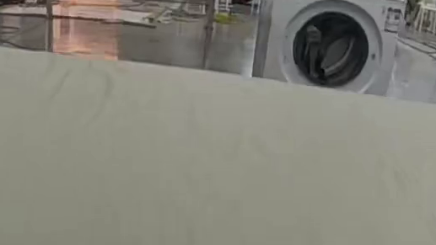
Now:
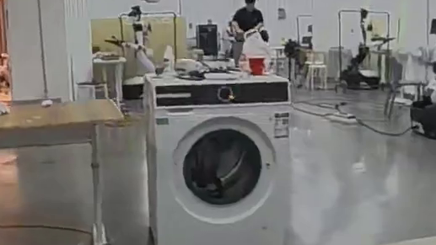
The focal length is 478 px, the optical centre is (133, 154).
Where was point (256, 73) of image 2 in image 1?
out of view
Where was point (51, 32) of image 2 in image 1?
out of view
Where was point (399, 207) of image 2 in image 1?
out of view
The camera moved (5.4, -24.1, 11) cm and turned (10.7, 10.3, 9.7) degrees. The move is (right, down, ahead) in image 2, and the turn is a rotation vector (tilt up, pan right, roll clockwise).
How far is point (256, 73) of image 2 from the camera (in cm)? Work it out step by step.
In image 1: out of view, so can't triangulate
Estimated depth ≈ 205.8 cm
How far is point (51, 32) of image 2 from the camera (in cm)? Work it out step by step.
In image 1: out of view, so can't triangulate
Estimated depth ≈ 649.0 cm
